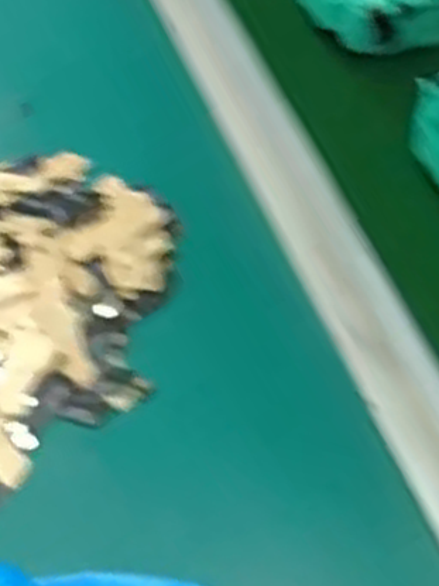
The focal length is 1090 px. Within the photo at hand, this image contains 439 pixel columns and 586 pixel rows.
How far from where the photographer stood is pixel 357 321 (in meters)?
0.518

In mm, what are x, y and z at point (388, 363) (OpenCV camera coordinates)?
(76, 31, 509)

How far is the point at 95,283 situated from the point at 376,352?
5.17 inches

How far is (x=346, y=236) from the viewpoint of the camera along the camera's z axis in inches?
25.53

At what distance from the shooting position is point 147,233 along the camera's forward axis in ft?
1.680

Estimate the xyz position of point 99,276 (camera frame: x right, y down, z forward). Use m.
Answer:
(-0.055, -0.008, 0.499)

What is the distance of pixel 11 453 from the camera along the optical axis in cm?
45.9

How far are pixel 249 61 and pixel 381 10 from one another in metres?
0.136

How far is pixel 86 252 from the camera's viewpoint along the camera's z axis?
1.649 ft

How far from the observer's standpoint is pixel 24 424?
464 mm

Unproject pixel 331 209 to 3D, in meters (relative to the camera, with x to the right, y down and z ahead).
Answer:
(0.066, -0.050, 0.657)

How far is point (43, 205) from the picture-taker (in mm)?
523

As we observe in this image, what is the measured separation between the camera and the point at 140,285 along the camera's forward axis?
1.644ft

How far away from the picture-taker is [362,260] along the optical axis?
0.640 m
